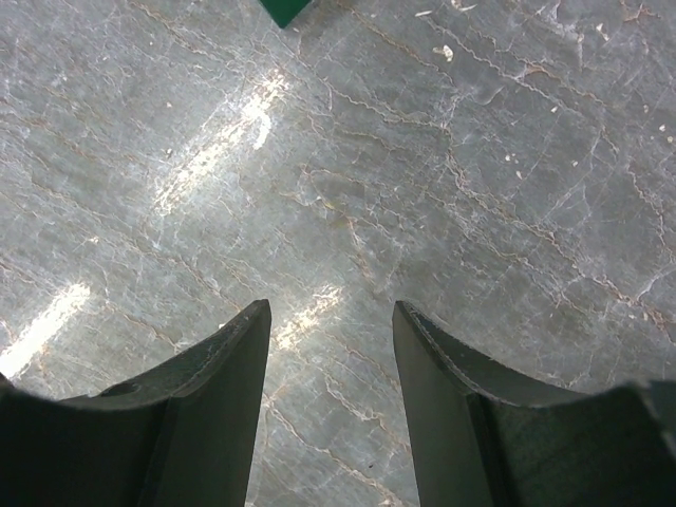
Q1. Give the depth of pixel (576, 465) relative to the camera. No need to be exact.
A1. Maybe 0.04 m.

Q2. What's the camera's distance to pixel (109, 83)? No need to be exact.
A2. 0.24 m.

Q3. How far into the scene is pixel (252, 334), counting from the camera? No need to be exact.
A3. 0.12 m or so.

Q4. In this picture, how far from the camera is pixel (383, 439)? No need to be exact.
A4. It's 0.26 m away.

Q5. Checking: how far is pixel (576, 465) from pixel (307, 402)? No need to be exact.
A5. About 0.24 m apart.

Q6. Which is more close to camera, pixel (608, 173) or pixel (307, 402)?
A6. Pixel (608, 173) is closer to the camera.

